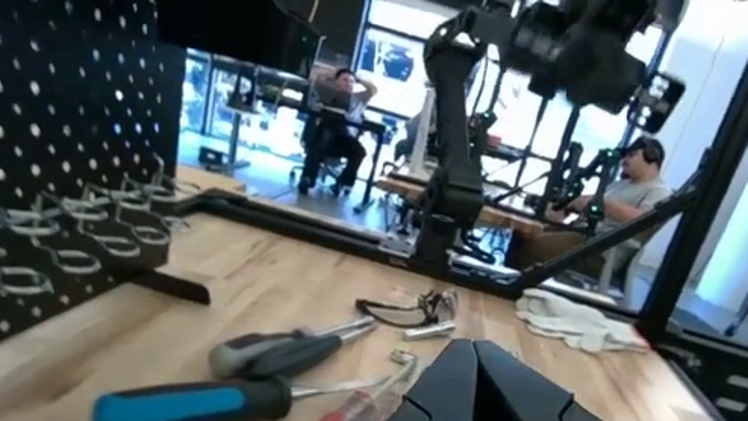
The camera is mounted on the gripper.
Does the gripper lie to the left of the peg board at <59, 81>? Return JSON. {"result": false}
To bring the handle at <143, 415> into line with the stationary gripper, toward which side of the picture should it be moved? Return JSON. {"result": "right"}
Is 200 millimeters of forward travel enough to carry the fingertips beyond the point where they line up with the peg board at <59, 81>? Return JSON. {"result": false}
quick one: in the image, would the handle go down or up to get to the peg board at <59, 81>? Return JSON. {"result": "up"}
